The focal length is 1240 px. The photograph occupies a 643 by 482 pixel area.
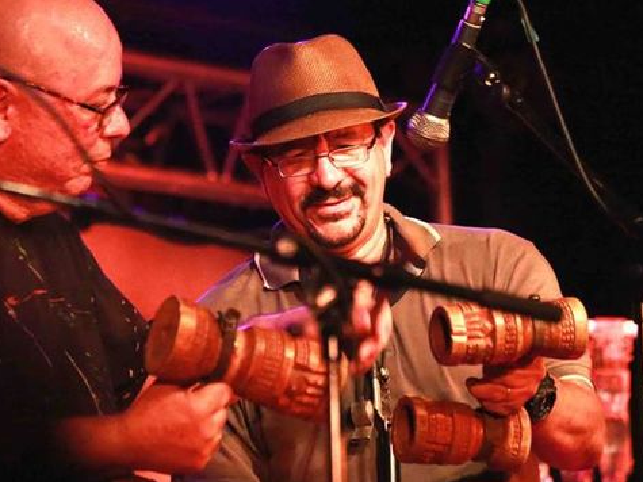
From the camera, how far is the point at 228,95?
25.5ft

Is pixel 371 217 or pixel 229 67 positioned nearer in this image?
pixel 371 217

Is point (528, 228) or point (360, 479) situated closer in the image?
point (360, 479)

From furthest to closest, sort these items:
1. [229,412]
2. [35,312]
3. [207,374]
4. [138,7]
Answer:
[138,7], [229,412], [35,312], [207,374]

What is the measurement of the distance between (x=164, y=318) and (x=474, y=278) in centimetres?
154

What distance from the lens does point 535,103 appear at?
7.93 metres

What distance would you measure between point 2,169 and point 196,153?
4.96 metres

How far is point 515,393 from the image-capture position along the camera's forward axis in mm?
2957

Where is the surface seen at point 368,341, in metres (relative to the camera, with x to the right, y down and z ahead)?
(0.10, 0.21, 2.53)

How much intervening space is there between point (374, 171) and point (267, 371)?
1276 millimetres

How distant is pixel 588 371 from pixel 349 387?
69 centimetres

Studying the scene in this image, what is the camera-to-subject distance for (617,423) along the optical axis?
5.61 meters

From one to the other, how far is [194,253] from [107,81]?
15.3 feet

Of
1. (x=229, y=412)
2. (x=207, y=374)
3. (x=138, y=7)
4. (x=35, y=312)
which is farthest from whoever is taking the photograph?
(x=138, y=7)

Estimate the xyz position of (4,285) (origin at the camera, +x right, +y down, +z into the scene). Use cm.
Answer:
(-77, 11, 299)

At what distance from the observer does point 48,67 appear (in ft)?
10.1

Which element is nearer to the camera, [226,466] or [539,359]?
[539,359]

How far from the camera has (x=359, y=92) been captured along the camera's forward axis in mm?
3850

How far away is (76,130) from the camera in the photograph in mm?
3137

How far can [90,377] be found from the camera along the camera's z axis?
3097 mm

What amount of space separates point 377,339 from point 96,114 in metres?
1.07

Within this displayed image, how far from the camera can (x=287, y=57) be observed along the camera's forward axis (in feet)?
12.7

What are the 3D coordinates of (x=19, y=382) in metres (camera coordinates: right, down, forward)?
(-0.71, 0.33, 2.91)
